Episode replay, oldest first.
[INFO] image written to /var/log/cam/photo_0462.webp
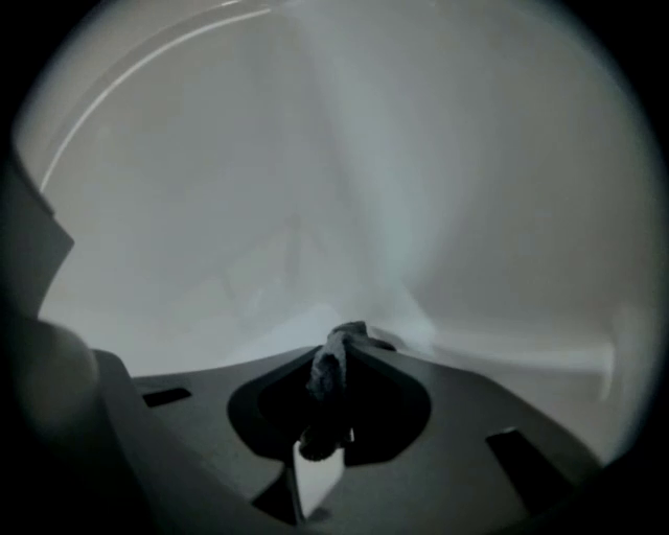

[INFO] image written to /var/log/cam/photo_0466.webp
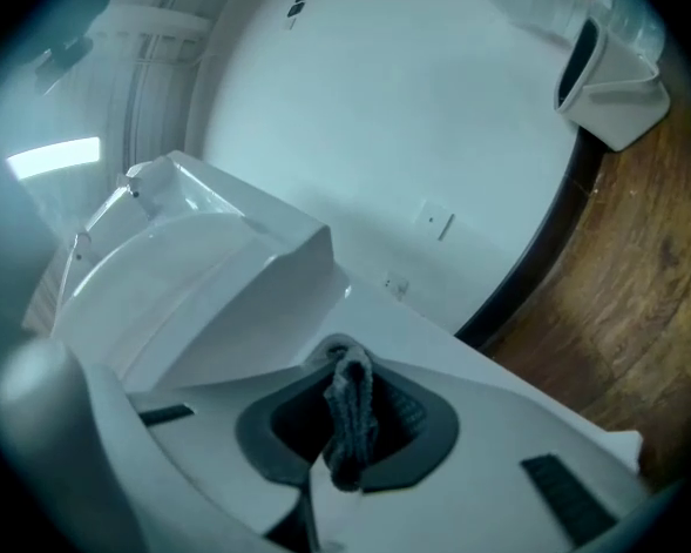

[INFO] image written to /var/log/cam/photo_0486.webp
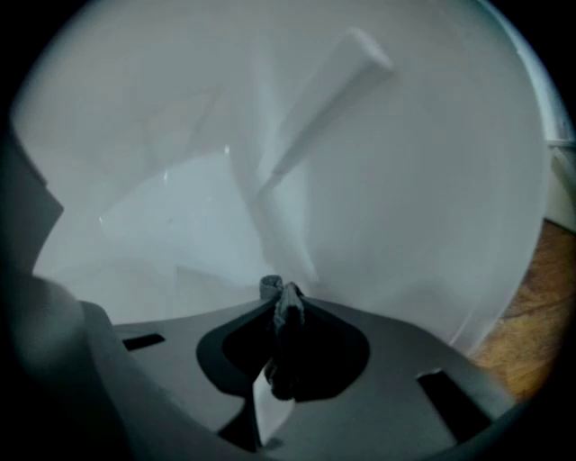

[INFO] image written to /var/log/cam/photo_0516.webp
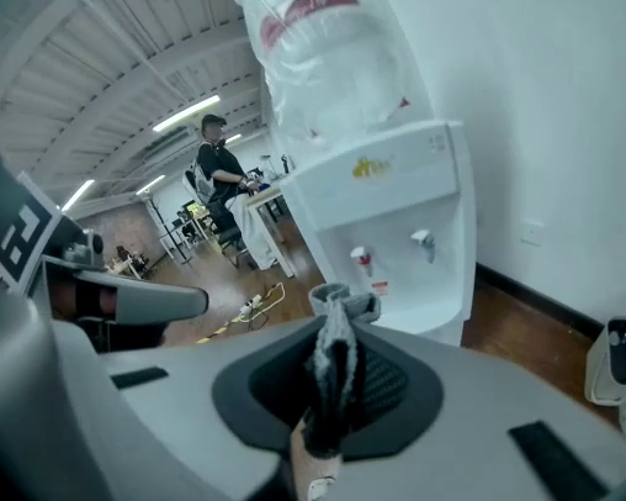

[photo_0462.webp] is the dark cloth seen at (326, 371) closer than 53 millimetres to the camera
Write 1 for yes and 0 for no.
0
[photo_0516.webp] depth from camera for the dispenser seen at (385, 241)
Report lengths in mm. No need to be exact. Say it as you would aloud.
three hundred twenty-five millimetres
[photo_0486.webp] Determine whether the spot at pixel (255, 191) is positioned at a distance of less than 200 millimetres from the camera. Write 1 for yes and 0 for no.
1
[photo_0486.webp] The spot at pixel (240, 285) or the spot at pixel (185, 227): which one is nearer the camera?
the spot at pixel (185, 227)
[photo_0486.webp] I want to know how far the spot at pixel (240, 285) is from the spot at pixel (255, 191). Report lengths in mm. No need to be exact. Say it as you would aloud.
one hundred nine millimetres
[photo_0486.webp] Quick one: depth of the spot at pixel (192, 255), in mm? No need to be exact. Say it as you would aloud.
one hundred twenty-four millimetres
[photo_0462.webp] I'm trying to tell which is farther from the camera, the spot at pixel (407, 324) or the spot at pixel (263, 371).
the spot at pixel (407, 324)
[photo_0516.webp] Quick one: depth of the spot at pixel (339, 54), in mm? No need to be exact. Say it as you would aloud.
one hundred eighty-eight millimetres
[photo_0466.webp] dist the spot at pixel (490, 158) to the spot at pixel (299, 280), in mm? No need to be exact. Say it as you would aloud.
five hundred forty-six millimetres
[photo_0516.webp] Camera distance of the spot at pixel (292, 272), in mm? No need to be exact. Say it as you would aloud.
one thousand seven hundred twenty millimetres
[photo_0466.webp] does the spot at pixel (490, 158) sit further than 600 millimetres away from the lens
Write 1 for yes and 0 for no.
0
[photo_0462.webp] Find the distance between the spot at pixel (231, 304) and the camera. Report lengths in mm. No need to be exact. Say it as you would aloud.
one hundred twenty-nine millimetres
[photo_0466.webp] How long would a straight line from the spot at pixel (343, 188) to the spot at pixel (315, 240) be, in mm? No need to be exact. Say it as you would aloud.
five hundred fifty-seven millimetres
